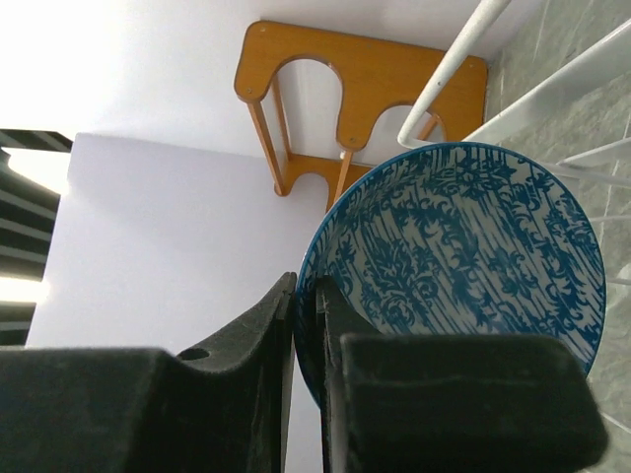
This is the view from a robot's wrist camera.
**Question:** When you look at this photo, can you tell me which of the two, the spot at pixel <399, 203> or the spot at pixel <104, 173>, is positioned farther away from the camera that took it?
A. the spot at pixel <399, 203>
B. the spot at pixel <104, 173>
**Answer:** B.

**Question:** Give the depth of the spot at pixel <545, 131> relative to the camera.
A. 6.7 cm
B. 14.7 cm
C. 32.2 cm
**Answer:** C.

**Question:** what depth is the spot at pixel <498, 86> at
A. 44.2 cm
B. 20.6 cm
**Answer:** A.

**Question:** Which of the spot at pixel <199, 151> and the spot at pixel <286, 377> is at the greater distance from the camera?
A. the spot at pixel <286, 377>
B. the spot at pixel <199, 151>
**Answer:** B.

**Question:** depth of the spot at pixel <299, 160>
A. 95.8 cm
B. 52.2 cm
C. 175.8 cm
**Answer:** A.

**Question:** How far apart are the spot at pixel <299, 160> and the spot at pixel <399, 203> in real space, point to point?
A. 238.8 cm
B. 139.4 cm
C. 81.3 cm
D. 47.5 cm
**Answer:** C.

